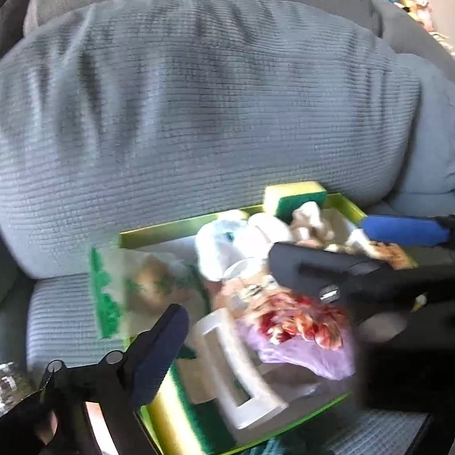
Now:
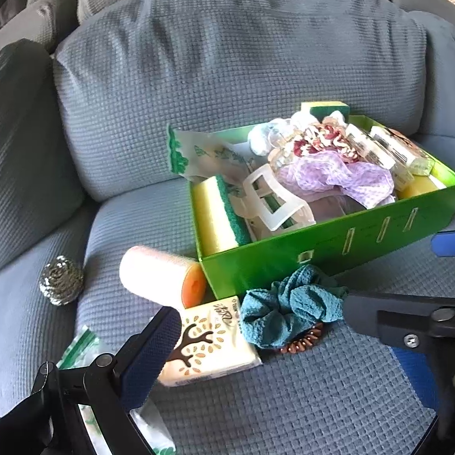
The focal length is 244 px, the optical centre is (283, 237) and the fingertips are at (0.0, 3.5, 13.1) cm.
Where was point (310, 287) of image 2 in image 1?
out of view
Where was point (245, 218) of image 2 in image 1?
[203, 404]
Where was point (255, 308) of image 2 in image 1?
out of view
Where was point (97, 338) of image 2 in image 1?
out of view
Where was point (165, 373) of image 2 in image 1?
out of view
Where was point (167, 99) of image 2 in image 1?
[92, 185]
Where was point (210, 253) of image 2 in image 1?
out of view
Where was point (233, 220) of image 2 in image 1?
[194, 425]
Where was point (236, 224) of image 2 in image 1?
[199, 429]
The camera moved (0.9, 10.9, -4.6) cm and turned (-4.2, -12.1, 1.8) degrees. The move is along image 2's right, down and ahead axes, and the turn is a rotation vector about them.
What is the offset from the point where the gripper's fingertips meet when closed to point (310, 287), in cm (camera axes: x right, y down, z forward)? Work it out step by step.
Same point in image 1: out of view, so can't triangulate
Depth by eye ≈ 15.6 cm
Right of the camera = (x − centre x) × depth / focal length = (310 − 283) × 15.6 / 244 = 1.7 cm
Down from the camera = (y − centre y) × depth / focal length = (287 − 237) × 15.6 / 244 = 3.2 cm
Offset = (right, down, depth) − fingertips = (1.7, 3.2, 15.6) − (0.0, 3.5, 13.1) = (1.7, -0.3, 2.5) cm
Between the fingers? no
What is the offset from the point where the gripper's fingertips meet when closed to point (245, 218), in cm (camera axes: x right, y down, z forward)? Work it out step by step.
Same point in image 1: (203, 404)
Lens distortion: too large to triangulate
Depth by eye ≈ 18.1 cm
Right of the camera = (x − centre x) × depth / focal length = (245 − 283) × 18.1 / 244 = -2.8 cm
Down from the camera = (y − centre y) × depth / focal length = (218 − 237) × 18.1 / 244 = -1.4 cm
Offset = (right, down, depth) − fingertips = (-2.8, -1.4, 18.1) − (0.0, 3.5, 13.1) = (-2.8, -4.9, 5.0) cm
Between the fingers? no
